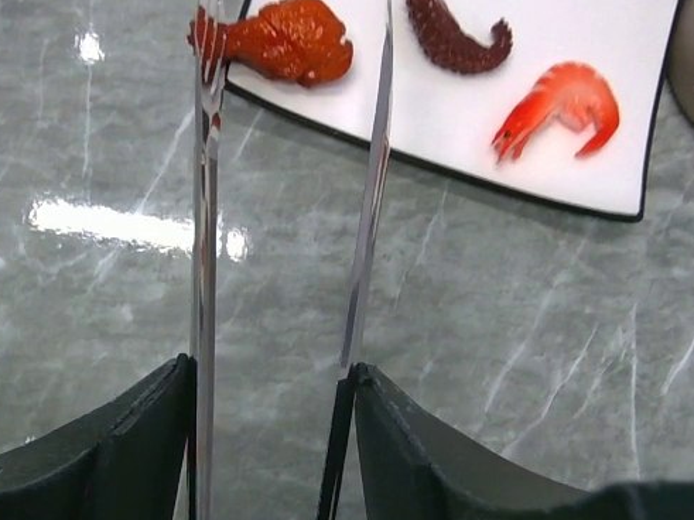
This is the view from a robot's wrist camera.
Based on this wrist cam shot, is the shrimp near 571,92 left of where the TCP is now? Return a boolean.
false
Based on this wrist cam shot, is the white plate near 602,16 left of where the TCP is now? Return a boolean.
false
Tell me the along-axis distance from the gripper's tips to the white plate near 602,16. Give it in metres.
About 0.220 metres, forward only.
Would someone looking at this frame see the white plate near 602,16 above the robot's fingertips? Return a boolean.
True.
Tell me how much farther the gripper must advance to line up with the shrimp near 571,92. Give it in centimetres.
Close to 17.6 centimetres.
